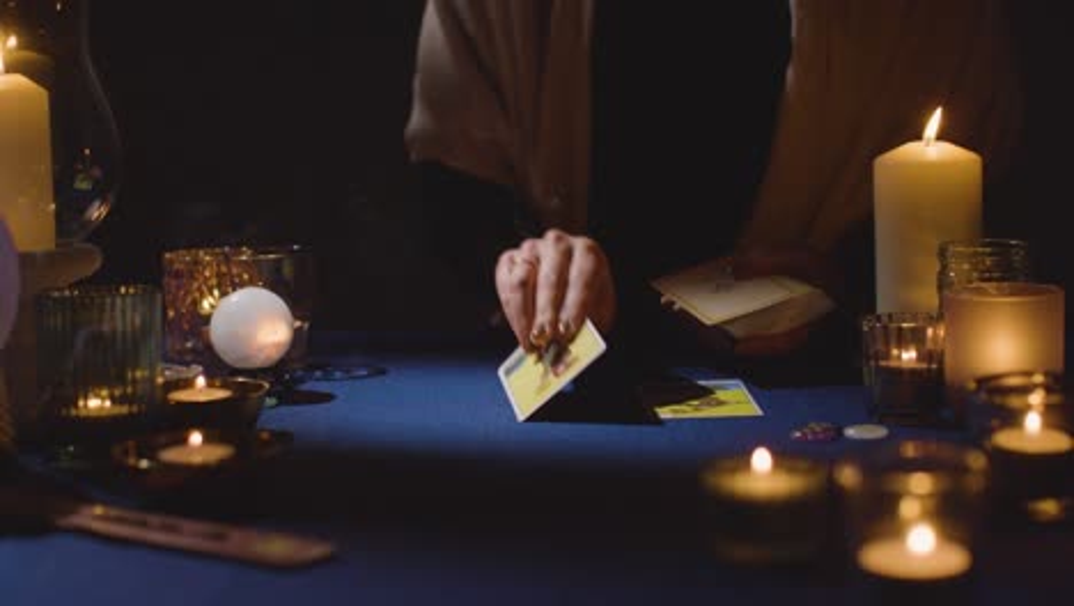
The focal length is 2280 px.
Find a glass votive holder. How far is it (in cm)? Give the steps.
Pixel: (97, 361)
Edge pixels: (79, 444), (113, 285)
Span in pixels = sqrt((113 - 79)**2 + (444 - 285)**2) = 163 px
Actual span ~ 11.0 cm
Distance from the camera = focal length * actual span / span in pixels = 2280 * 11.0 / 163 = 153.9 cm
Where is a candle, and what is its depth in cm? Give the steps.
Pixel: (921, 214)
Edge pixels: (898, 311), (939, 109)
Span in pixels = sqrt((939 - 898)**2 + (311 - 109)**2) = 206 px
Actual span ~ 15.5 cm
Distance from the camera = focal length * actual span / span in pixels = 2280 * 15.5 / 206 = 171.6 cm
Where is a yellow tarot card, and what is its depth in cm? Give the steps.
Pixel: (547, 370)
Edge pixels: (508, 395), (600, 336)
Span in pixels = sqrt((600 - 508)**2 + (395 - 336)**2) = 109 px
Actual span ~ 7.9 cm
Distance from the camera = focal length * actual span / span in pixels = 2280 * 7.9 / 109 = 165.2 cm
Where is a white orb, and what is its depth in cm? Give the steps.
Pixel: (251, 329)
Edge pixels: (212, 343), (290, 313)
Span in pixels = sqrt((290 - 212)**2 + (343 - 313)**2) = 84 px
Actual span ~ 6.3 cm
Distance from the camera = focal length * actual span / span in pixels = 2280 * 6.3 / 84 = 171.0 cm
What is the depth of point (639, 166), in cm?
221.3
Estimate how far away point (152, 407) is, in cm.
155.7
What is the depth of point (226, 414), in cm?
153.3
